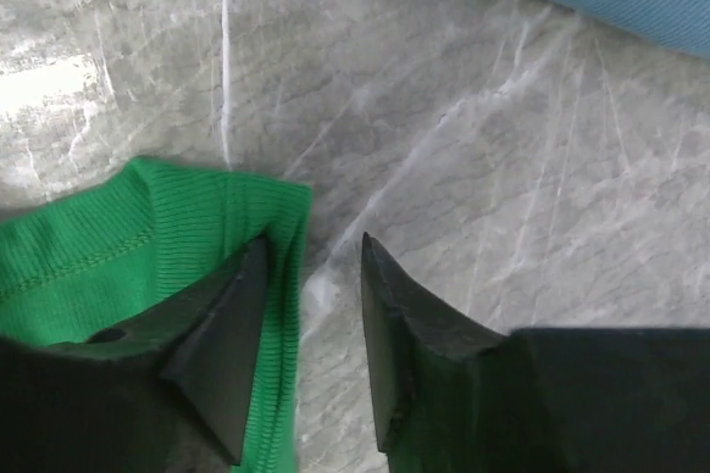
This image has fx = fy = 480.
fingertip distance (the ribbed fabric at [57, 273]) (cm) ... 7
